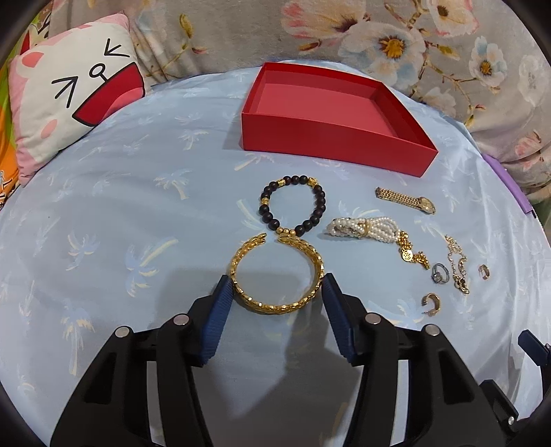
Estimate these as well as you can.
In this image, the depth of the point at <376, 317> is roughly 0.073 m.
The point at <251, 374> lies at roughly 0.093 m from the camera.
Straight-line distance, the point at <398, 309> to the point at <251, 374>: 0.105 m.
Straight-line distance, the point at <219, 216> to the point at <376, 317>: 0.131 m.
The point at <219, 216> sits 0.163 m from the camera.
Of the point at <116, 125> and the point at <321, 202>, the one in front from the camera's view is the point at <321, 202>.
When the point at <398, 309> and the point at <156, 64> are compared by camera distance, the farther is the point at <156, 64>.
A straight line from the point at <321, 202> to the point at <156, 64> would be 0.563 m long.
